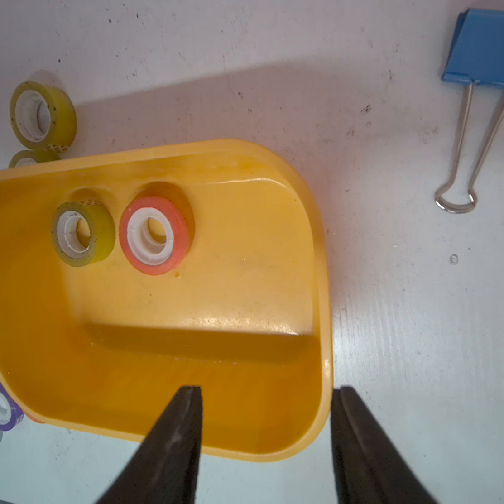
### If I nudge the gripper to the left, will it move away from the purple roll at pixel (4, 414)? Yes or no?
no

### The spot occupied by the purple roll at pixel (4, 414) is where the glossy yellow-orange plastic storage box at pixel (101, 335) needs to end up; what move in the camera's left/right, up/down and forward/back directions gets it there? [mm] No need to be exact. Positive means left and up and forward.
135, -97, 54

